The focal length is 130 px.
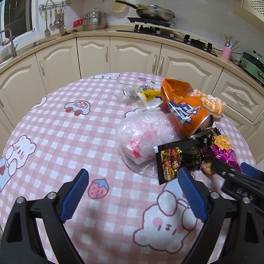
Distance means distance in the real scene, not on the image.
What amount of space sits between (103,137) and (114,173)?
6.3 cm

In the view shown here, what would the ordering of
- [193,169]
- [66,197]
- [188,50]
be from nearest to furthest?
1. [66,197]
2. [193,169]
3. [188,50]

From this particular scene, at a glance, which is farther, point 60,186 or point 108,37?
point 108,37

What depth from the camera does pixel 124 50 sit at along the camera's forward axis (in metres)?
0.772

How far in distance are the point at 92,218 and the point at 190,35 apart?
1.164 meters

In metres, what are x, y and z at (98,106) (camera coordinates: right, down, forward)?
(-0.070, -0.053, 0.248)

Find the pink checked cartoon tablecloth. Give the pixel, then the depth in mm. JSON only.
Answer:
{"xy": [54, 129], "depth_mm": 201}

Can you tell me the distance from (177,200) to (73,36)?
4.302 feet

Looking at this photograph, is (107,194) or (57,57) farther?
(57,57)

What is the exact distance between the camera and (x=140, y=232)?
113mm

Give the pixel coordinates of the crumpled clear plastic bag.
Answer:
[141, 140]

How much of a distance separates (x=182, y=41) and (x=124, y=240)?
0.995 meters

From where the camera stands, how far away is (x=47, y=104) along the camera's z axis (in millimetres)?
249

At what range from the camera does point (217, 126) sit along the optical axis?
9.42 inches

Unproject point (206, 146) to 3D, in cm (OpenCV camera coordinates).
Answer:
(12.3, 2.3, 18.1)

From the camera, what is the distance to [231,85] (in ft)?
1.814

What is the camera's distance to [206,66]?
0.577m

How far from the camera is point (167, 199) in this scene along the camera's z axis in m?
0.143

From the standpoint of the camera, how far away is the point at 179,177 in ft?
0.357
